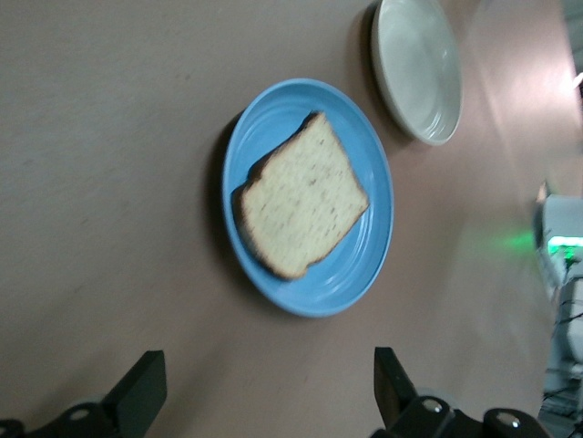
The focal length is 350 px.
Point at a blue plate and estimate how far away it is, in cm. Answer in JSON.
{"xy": [332, 285], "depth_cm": 33.1}
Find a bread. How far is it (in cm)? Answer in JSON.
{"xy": [302, 198], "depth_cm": 30.0}
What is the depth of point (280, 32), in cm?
32.3
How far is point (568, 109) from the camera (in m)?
1.13
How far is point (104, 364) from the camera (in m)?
0.21
